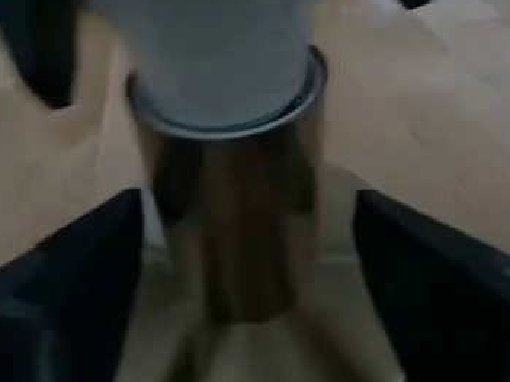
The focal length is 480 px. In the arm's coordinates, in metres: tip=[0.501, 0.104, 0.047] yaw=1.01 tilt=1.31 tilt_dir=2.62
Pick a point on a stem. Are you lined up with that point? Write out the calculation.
Stem: at (228, 199)
Where the gripper would land if lowered straight down: (248, 211)
Error right in the picture ≈ -0.003 m
Error up in the picture ≈ -0.002 m
Picture right, in the arm's axes = (cos(yaw), sin(yaw)) = (cos(1.01), sin(1.01)) = (0.532, 0.847)
Picture up, in the arm's axes = (-sin(yaw), cos(yaw)) = (-0.847, 0.532)
Move = error right × picture right + error up × picture up = -0.003 × (0.532, 0.847) + (-0.002) × (-0.847, 0.532) = (0.000, -0.004) m
New position = tip + move = (0.501, 0.104) + (0.000, -0.004) = (0.501, 0.100) m
Distance to move = √(0.000² + (-0.004)²) = 0.004 m
Lined up (within 0.02 m)? 0.004 < 0.02, so yes
